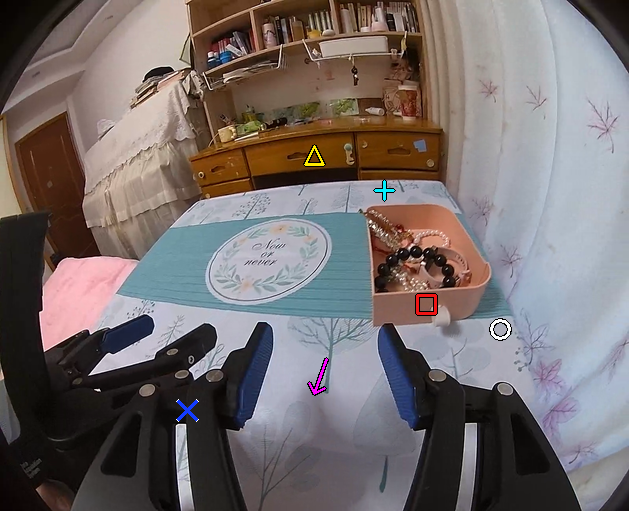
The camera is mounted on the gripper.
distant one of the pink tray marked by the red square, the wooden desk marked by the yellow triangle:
the wooden desk
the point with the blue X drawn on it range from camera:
57 millimetres
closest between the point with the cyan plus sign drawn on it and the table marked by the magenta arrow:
the table marked by the magenta arrow
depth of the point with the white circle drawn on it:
206 millimetres
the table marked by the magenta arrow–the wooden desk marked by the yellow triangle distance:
942 millimetres
